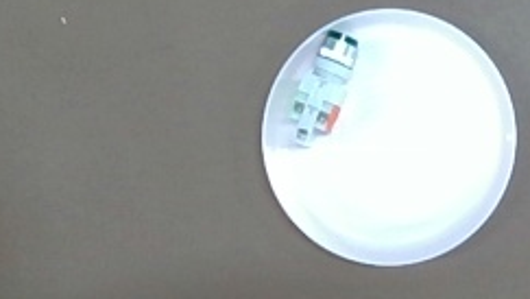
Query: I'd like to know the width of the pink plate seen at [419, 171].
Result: About 0.186 m.
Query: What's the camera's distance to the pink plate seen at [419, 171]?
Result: About 0.624 m.
